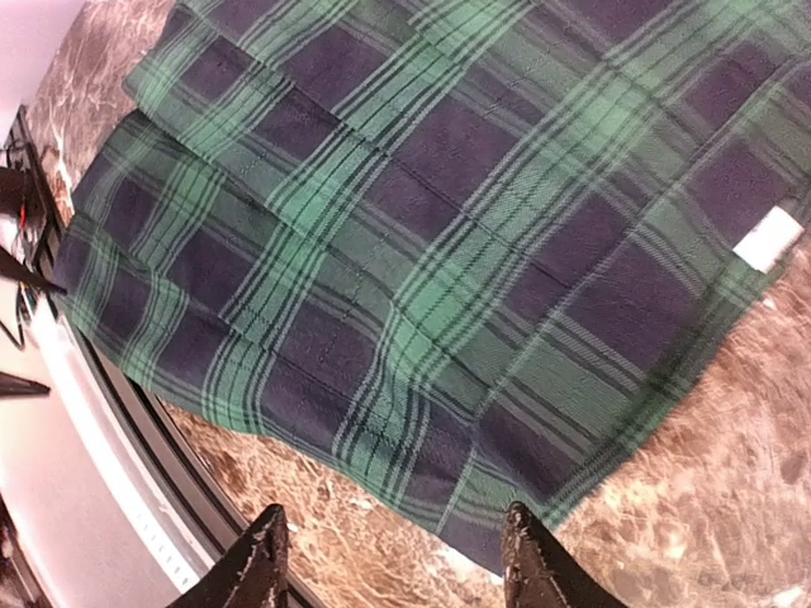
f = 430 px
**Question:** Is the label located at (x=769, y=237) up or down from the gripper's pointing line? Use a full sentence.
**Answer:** For pointing at the label located at (x=769, y=237), the required vertical shift in the gripper frame is up.

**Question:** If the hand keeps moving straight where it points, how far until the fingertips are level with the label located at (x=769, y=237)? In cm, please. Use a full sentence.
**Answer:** Counting only the direction the gripper points, the label located at (x=769, y=237) is ahead of the jaw tips by 7.3 centimeters.

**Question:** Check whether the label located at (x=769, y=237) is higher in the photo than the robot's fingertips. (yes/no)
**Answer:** Yes.

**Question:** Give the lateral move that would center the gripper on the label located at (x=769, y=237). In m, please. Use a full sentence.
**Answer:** With respect to the gripper tips, the lateral displacement of the label located at (x=769, y=237) is 0.159 meters to the right.

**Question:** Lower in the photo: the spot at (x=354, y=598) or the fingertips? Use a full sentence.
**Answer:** The spot at (x=354, y=598) is lower in the photo.

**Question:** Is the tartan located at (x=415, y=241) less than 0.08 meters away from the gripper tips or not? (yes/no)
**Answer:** No

